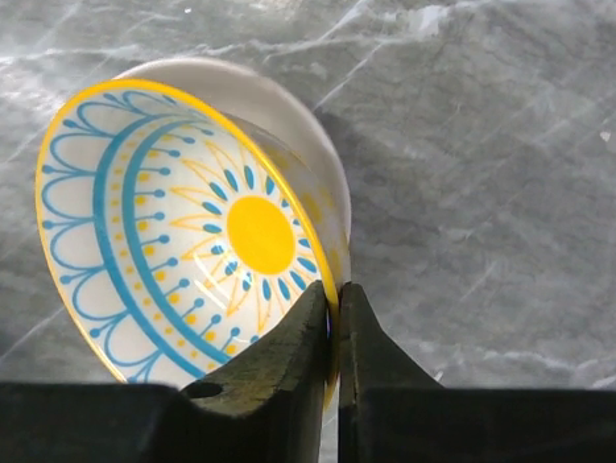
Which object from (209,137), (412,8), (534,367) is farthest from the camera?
(534,367)

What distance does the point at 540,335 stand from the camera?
271 mm

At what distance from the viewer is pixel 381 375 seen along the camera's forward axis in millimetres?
81

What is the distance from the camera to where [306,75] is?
246mm

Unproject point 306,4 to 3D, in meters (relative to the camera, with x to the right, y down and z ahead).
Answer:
(0.000, -0.104, 0.237)

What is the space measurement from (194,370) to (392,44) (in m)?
0.166

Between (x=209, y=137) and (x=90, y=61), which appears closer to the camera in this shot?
(x=209, y=137)

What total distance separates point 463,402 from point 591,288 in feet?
0.878

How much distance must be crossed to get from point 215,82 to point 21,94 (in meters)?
0.132

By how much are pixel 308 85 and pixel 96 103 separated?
116 millimetres

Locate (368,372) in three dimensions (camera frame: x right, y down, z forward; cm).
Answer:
(1.0, 2.3, 8.3)

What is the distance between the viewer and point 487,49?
0.766 feet

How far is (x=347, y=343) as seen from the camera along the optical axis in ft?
0.320

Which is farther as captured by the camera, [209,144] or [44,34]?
[44,34]

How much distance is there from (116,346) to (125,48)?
0.141 meters

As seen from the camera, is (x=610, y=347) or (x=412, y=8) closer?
(x=412, y=8)

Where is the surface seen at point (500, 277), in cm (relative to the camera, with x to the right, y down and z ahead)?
(10.1, 2.4, 26.4)

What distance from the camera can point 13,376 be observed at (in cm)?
31.3

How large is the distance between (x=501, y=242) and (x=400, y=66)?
0.102 meters

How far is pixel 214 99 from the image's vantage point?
190 millimetres

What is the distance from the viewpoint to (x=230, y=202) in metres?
0.195

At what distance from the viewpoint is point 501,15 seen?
0.229 metres

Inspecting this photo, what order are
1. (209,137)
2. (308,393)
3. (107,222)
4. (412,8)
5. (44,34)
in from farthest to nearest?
(44,34)
(412,8)
(107,222)
(209,137)
(308,393)
